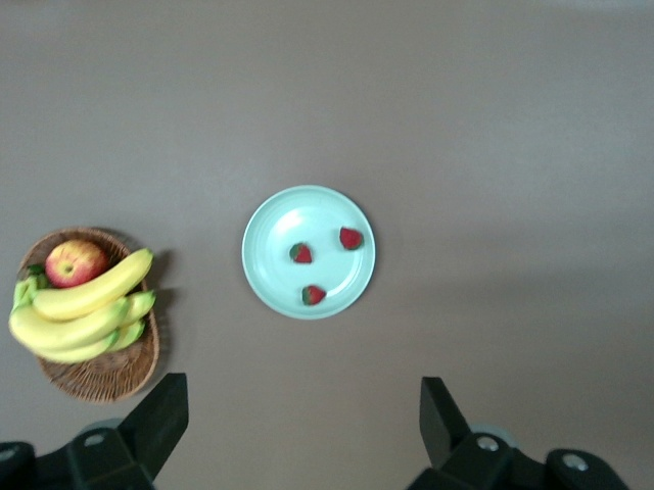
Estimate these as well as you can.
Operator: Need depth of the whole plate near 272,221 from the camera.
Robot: approximately 0.603 m
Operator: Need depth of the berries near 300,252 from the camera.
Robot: approximately 0.585 m
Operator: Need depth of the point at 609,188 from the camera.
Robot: approximately 0.586 m
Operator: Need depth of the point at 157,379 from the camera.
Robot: approximately 0.644 m
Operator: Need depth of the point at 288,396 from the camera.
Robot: approximately 0.639 m
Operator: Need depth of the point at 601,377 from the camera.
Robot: approximately 0.614 m
